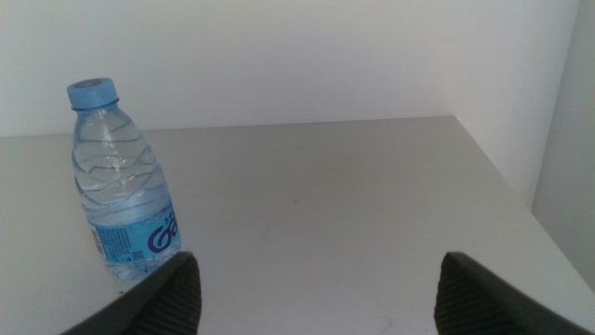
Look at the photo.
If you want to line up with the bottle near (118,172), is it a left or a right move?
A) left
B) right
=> A)
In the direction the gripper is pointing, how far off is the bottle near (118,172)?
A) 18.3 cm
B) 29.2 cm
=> A)
